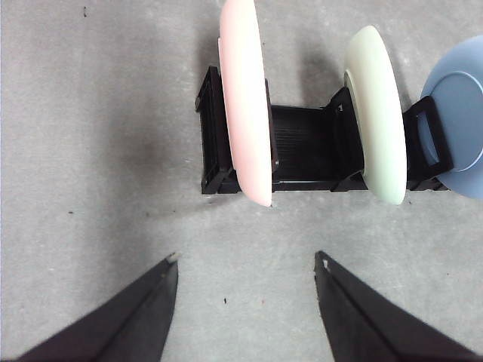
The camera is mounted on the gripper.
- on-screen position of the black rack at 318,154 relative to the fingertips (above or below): above
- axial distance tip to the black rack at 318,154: 33 cm
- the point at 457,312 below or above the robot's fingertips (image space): below
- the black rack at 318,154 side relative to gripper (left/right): right
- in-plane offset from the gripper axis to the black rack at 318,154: right: 9 cm; down: 6 cm
